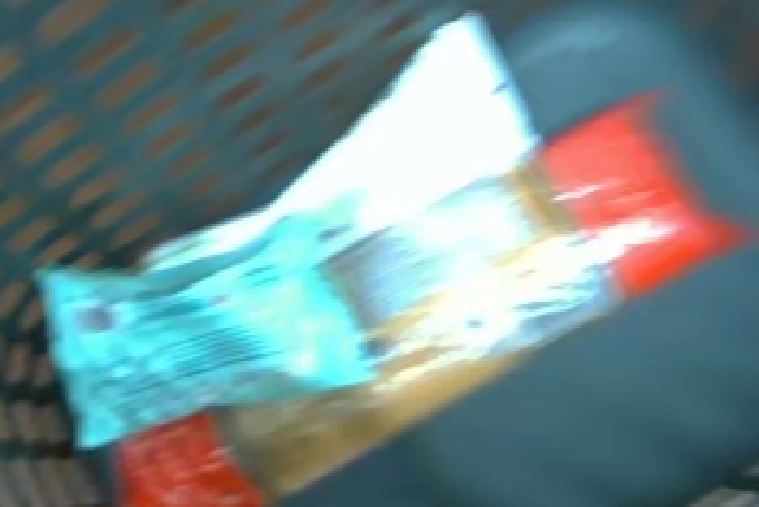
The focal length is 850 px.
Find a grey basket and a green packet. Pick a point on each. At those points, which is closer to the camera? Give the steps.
Grey basket: at (27, 58), depth: about 27.2 cm
Green packet: at (222, 331), depth: about 36.5 cm
Depths: 27.2 < 36.5
Closer: grey basket
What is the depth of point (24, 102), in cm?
29.0
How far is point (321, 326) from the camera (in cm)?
36.5
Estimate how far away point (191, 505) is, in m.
0.397
